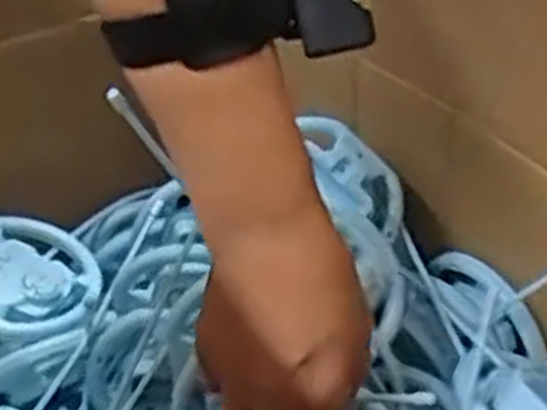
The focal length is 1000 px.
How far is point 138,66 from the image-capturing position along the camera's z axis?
1.377 ft

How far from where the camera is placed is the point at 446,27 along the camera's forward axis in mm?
524

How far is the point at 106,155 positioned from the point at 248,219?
335mm

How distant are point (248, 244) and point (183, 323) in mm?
143

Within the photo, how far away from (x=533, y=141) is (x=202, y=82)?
0.618 ft

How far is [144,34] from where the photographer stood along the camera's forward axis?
41.4 cm

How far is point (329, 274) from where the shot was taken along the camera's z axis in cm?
44.4

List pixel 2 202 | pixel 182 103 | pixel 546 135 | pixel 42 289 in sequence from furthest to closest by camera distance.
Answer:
pixel 2 202, pixel 42 289, pixel 546 135, pixel 182 103

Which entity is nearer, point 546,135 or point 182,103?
point 182,103

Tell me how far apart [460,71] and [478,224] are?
106 millimetres

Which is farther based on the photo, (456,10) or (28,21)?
(28,21)

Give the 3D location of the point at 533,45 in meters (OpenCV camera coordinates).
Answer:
(0.129, -0.079, 0.486)

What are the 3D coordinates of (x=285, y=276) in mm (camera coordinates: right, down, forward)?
(5, 31, 439)

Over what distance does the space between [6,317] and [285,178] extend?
26.6cm

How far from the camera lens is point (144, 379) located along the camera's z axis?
0.580 metres

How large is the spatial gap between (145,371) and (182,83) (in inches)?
8.81

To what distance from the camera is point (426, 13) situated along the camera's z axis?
52.7cm

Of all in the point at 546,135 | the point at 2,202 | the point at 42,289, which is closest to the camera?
the point at 546,135

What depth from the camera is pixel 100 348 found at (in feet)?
1.985

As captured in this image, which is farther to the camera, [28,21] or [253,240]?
[28,21]

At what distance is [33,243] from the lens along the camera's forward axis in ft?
2.249

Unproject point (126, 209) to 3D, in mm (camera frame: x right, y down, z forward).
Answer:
(-108, 3, 746)

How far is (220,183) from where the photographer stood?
0.432 meters
